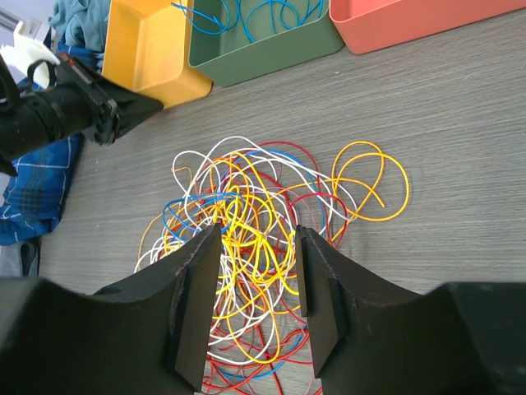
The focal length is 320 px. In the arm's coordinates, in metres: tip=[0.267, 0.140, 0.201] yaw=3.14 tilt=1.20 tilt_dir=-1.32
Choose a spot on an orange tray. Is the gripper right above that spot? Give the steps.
Orange tray: at (371, 25)
Going straight down, the gripper lands at: (367, 259)
Error right in the picture ~ 0.034 m
Error up in the picture ~ 0.207 m
Picture right, in the arm's axes = (cos(yaw), sin(yaw)) = (cos(3.14), sin(3.14)) = (-1.000, 0.002)
Picture up, in the arm's axes = (-sin(yaw), cos(yaw)) = (-0.002, -1.000)
Move = error right * picture right + error up * picture up = 0.034 * (-1.000, 0.002) + 0.207 * (-0.002, -1.000) = (-0.034, -0.207) m
Target = tip + move = (0.267, 0.140) + (-0.034, -0.207) = (0.233, -0.067) m
Length of the move = sqrt((-0.034)**2 + (-0.207)**2) = 0.210 m
Lined up (within 0.02 m)? 0.210 >= 0.02, so no
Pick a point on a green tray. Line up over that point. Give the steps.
Green tray: at (225, 57)
Going straight down, the gripper lands at: (367, 259)
Error right in the picture ~ -0.122 m
Error up in the picture ~ 0.224 m
Picture right, in the arm's axes = (cos(yaw), sin(yaw)) = (cos(3.14), sin(3.14)) = (-1.000, 0.002)
Picture up, in the arm's axes = (-sin(yaw), cos(yaw)) = (-0.002, -1.000)
Move = error right * picture right + error up * picture up = -0.122 * (-1.000, 0.002) + 0.224 * (-0.002, -1.000) = (0.122, -0.224) m
Target = tip + move = (0.267, 0.140) + (0.122, -0.224) = (0.389, -0.084) m
Length of the move = sqrt(0.122**2 + (-0.224)**2) = 0.255 m
Lined up to begin with (within 0.02 m)? 0.255 >= 0.02, so no
